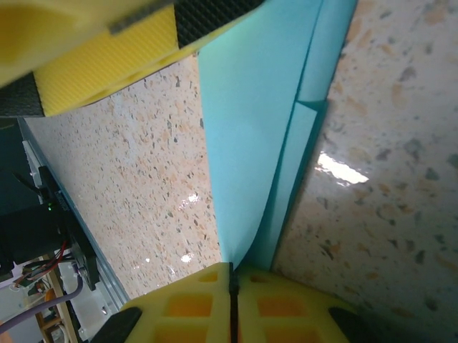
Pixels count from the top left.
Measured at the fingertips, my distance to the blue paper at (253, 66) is 0.066 m.
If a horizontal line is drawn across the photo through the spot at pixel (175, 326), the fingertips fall above it.
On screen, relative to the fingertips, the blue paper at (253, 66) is higher.
